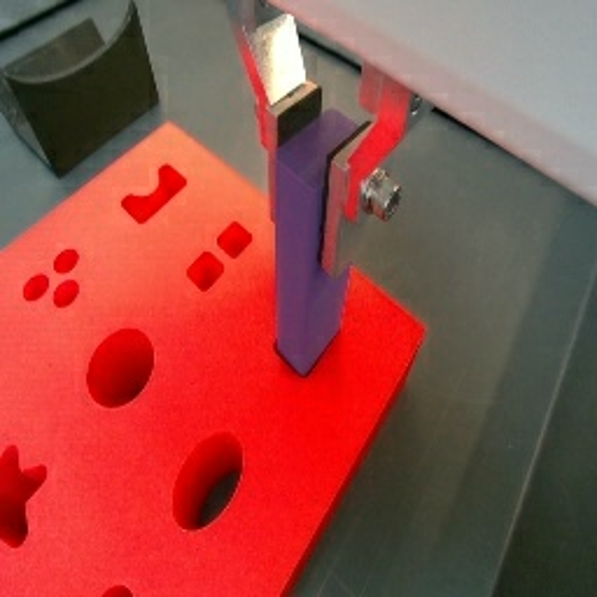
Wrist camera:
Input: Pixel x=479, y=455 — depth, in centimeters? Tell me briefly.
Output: The depth of pixel x=479, y=455 is 22.0 cm.
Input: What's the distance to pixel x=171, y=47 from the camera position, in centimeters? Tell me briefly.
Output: From the lens, pixel x=171, y=47 is about 43.2 cm away.
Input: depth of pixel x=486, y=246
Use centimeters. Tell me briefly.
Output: Pixel x=486, y=246 lies at roughly 29.3 cm from the camera.
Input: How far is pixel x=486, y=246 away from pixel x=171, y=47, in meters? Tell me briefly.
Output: The vector from pixel x=486, y=246 to pixel x=171, y=47 has a length of 0.384 m.
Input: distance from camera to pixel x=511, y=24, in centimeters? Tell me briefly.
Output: Pixel x=511, y=24 lies at roughly 5.6 cm from the camera.
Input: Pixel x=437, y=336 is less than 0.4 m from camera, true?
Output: yes
